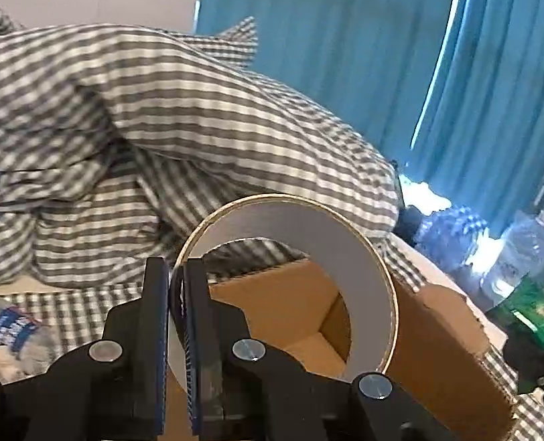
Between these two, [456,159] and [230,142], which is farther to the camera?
[456,159]

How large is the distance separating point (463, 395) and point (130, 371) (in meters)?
0.414

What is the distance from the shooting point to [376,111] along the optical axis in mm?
2155

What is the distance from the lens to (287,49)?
1618 mm

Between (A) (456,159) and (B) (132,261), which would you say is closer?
(B) (132,261)

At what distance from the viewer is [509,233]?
170.7 cm

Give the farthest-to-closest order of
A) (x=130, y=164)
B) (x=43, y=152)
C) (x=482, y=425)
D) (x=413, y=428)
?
(x=130, y=164)
(x=43, y=152)
(x=482, y=425)
(x=413, y=428)

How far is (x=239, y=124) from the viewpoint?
0.408 m

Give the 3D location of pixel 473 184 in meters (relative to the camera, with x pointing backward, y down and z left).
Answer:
(-2.213, -0.167, -1.196)

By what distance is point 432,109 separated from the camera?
230.8cm

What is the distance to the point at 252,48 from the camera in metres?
0.973

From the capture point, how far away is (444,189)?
2.394m

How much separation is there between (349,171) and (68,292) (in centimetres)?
38.6

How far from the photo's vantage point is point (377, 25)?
181.4cm

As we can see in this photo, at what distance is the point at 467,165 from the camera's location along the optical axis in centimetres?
223.6

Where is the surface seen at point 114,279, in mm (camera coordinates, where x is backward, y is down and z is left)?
(-521, 83, 206)

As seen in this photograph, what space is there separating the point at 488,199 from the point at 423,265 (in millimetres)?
1716

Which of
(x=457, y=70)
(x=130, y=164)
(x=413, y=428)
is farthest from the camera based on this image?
(x=457, y=70)

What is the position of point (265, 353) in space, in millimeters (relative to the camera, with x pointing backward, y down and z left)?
(-84, 28, 0)

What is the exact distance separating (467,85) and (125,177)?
7.223 feet

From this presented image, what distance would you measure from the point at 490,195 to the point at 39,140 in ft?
7.548

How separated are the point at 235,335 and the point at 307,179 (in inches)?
13.96
